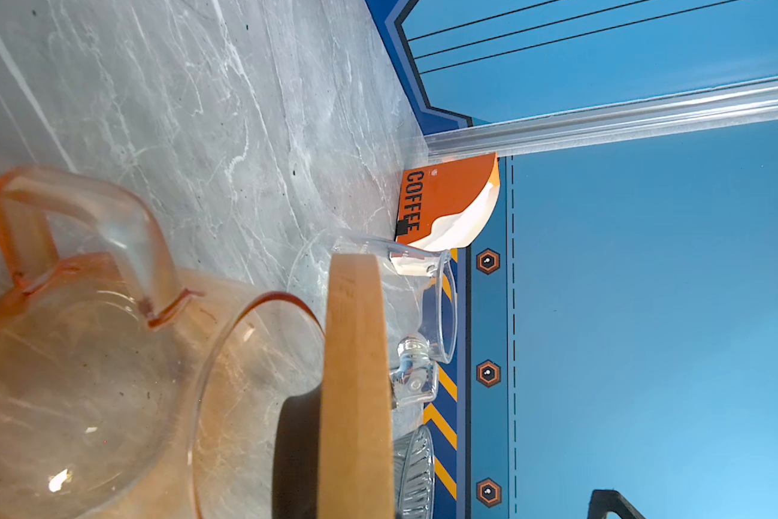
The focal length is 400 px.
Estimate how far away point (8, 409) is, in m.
0.130
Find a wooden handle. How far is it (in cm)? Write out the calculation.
Location: (356, 464)
Opposite edges: (318, 460), (392, 461)
Span in the image = sqrt((392 - 318)**2 + (461 - 460)**2) = 74 px
Real span ~ 1.2 cm
Depth = focal length * real span / span in the image = 400 * 1.2 / 74 = 6.5 cm
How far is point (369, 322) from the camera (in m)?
0.079
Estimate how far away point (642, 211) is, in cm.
67.9
